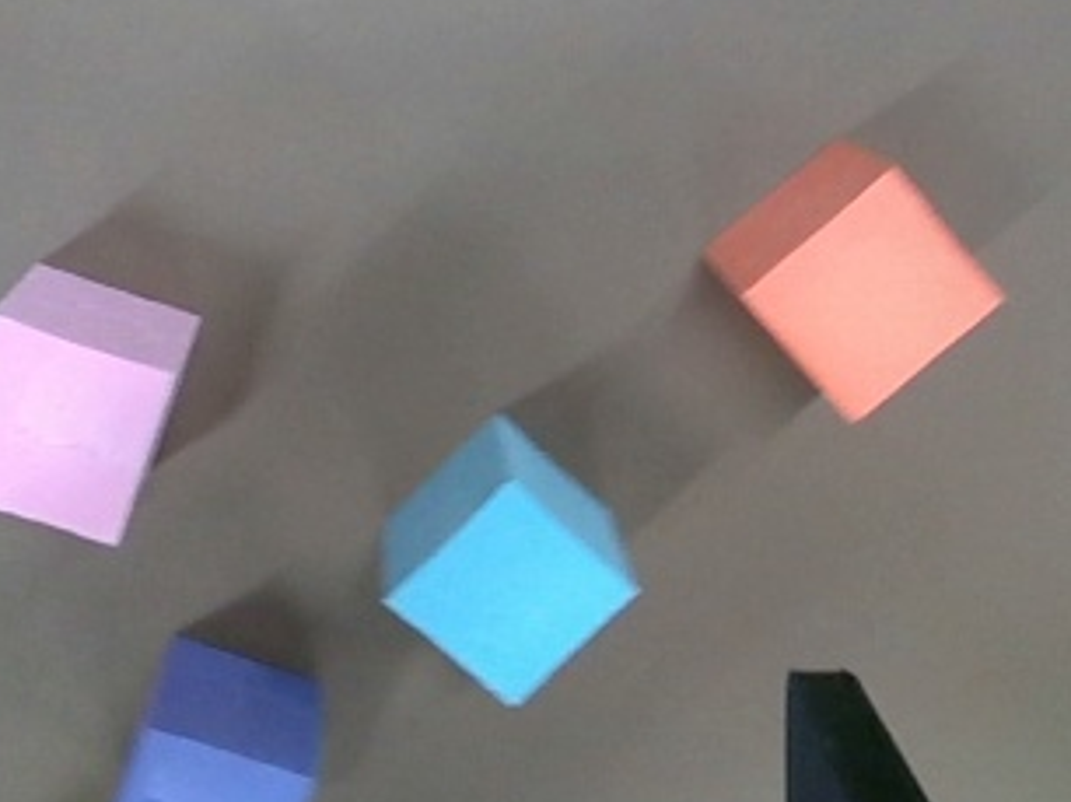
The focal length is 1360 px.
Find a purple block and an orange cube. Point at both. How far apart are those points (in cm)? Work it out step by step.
Purple block: pixel (75, 369), depth ≈ 42.0 cm
Orange cube: pixel (845, 264), depth ≈ 42.8 cm
Offset in the image plane ≈ 24.3 cm
Depth offset = 42.8 − 42.0 = 0.8 cm
Distance = √(offset in the image plane² + depth offset²) = √(24.3² + 0.8²) = 24.3 cm
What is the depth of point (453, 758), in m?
0.525
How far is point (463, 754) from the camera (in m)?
0.524
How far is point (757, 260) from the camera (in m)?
0.444
